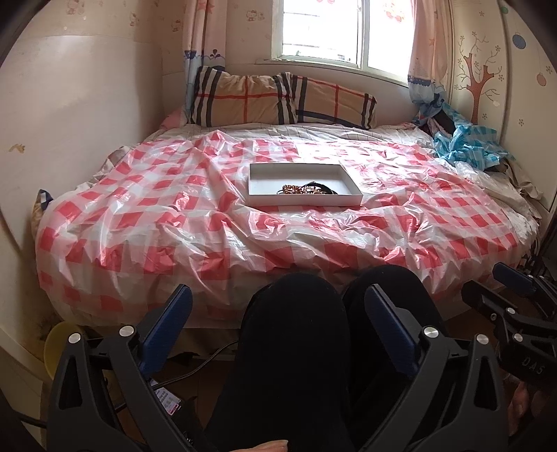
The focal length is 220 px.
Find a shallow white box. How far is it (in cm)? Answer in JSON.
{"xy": [267, 178], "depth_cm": 63.6}
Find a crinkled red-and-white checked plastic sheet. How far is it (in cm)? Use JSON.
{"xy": [169, 218], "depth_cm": 41.1}
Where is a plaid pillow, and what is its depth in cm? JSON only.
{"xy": [227, 99], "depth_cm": 106.5}
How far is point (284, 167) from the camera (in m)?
0.661
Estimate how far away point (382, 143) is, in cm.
97.5
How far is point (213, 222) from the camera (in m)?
0.428
